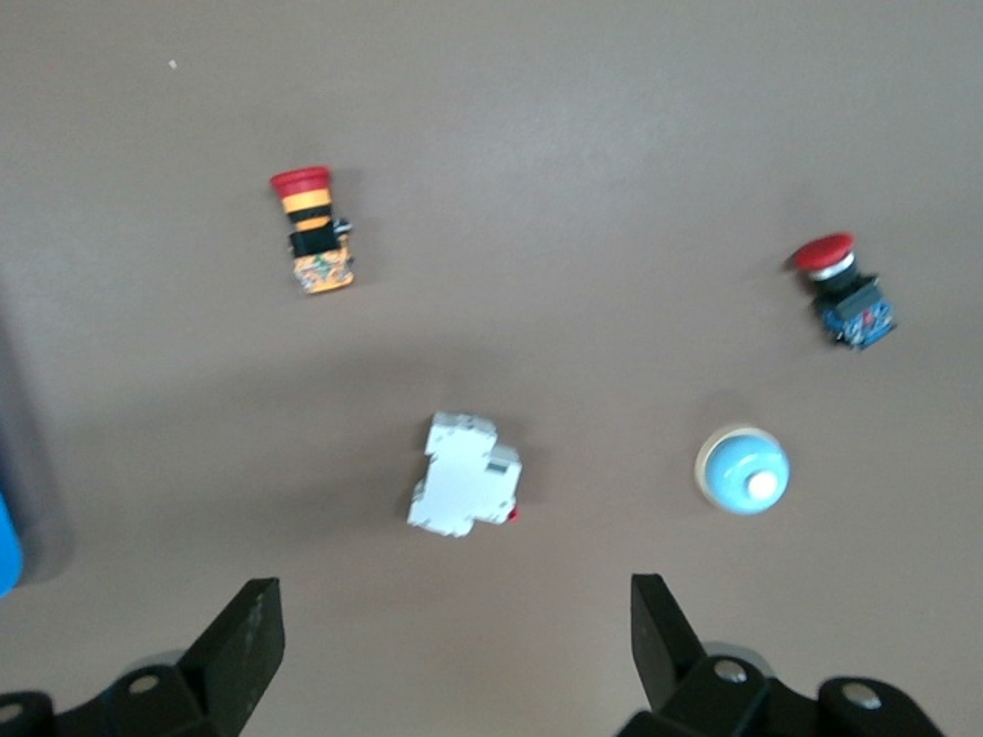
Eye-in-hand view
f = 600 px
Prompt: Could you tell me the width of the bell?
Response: ~0.066 m

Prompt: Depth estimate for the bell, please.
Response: ~0.421 m

